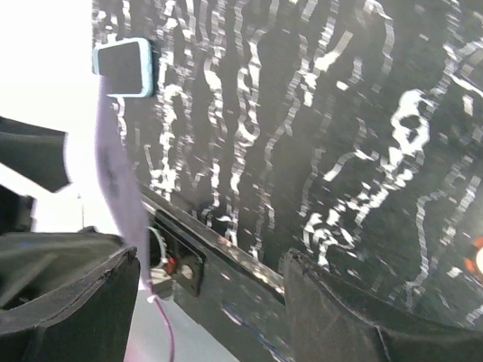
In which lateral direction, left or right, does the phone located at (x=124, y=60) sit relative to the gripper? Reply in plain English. For alignment with the phone located at (x=124, y=60), the direction of travel is left.
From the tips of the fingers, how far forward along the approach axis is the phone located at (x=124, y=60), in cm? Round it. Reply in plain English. Looking down the gripper's axis, the fingertips are behind the phone located at (x=124, y=60) by 41 cm.
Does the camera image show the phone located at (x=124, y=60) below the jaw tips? No.
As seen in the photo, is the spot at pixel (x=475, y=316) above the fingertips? No.
